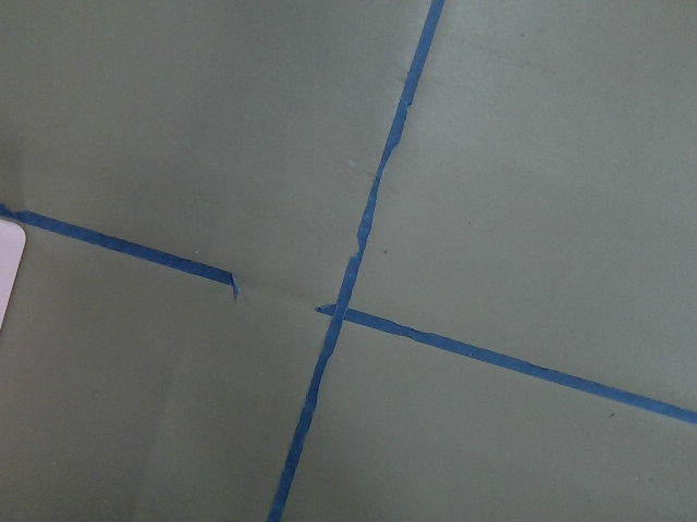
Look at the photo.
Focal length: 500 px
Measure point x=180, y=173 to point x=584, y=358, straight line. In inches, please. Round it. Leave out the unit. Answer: 14
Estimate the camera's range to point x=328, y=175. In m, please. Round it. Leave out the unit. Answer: 0.41
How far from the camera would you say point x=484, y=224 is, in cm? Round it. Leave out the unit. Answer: 41
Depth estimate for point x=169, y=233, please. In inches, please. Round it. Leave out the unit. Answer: 16
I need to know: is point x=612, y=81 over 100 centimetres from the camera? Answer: No
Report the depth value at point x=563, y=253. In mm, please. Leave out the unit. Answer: 419
